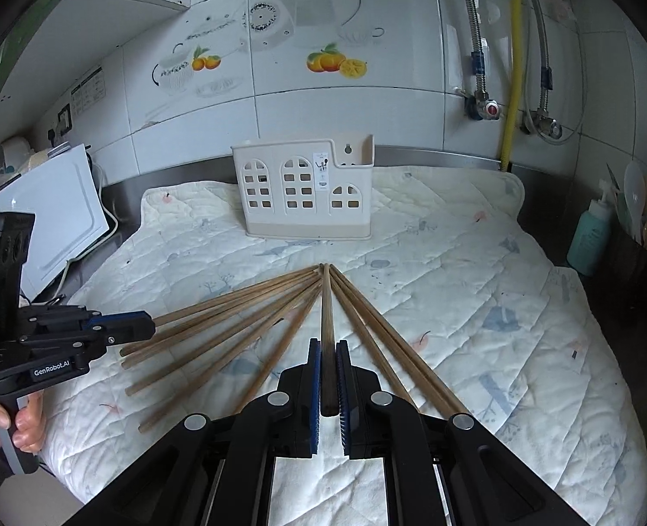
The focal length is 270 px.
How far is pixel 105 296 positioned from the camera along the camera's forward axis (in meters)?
0.295

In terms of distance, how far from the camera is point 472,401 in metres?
0.158

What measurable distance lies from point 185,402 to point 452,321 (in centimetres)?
24.9

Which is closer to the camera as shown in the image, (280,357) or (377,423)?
(377,423)

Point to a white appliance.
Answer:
(53, 211)

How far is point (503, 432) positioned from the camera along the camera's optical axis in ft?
0.426

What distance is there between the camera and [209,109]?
0.418 m

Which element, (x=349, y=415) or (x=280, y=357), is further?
(x=280, y=357)

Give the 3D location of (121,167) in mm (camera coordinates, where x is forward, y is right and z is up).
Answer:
(500, -508, 252)

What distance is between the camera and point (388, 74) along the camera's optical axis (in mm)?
353

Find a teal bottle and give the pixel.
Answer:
[592,237]

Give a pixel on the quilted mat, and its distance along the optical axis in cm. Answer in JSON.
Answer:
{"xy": [477, 289], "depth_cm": 26.4}

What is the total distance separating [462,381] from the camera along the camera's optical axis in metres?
0.174

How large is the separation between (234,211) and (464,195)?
424 millimetres

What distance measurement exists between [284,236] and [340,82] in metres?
0.280

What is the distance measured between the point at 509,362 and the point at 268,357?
0.212 meters

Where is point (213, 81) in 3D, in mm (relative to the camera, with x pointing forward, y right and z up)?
(386, -205, 345)

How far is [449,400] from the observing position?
157 millimetres

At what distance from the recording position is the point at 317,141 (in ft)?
0.995

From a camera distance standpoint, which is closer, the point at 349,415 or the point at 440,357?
the point at 349,415
